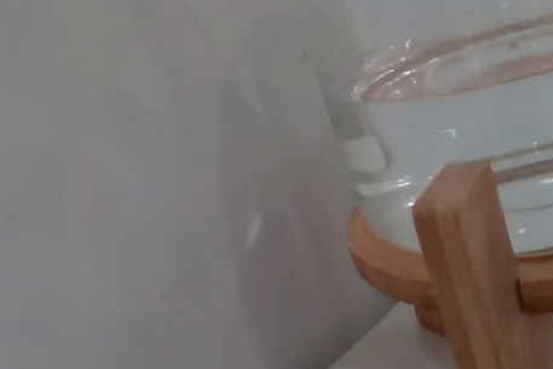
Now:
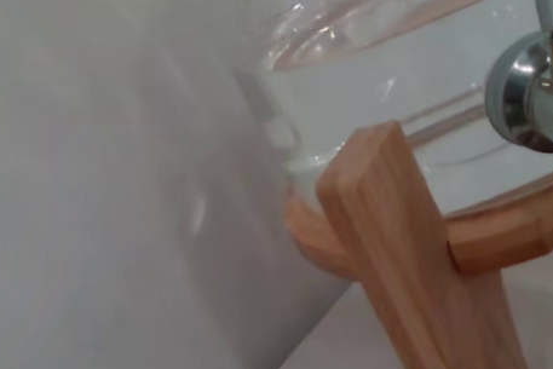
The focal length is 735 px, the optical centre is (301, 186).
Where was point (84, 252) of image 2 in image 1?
[148, 248]
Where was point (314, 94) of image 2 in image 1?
[408, 127]
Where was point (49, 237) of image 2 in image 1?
[120, 229]
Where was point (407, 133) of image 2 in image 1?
[493, 173]
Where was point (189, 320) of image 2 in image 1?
[230, 328]
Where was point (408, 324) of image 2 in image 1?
[477, 348]
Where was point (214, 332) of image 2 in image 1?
[251, 343]
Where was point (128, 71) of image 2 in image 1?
[211, 86]
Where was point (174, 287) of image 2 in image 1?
[222, 294]
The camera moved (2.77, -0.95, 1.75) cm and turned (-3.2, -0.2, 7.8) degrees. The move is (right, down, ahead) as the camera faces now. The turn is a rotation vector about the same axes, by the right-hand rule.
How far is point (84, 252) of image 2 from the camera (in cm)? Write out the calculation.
In image 1: (148, 248)
Lens distortion: small
With the camera's turn undone = (148, 248) rotated by (3.2, 0.2, -7.8) degrees = (158, 227)
Shift in x = 158 - 84 = 74 px
Pixels from centre = 158 - 301 = -143 px
Depth = (focal length × move right - pixels from centre × move ahead) / shift = (735 × 2.77 - (-143) × 1.75) / 74 = (2035.95 - (-250.25)) / 74 = 2286.2 / 74 = 30.9 cm
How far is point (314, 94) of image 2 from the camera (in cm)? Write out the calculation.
In image 1: (408, 127)
Lens distortion: small
With the camera's turn undone = (408, 127) rotated by (3.2, 0.2, -7.8) degrees = (399, 71)
Shift in x = 399 - 314 = 85 px
Pixels from centre = 399 - 301 = 98 px
Depth = (focal length × move right - pixels from centre × move ahead) / shift = (735 × 2.77 - 98 × 1.75) / 85 = (2035.95 - 171.5) / 85 = 1864.45 / 85 = 21.9 cm
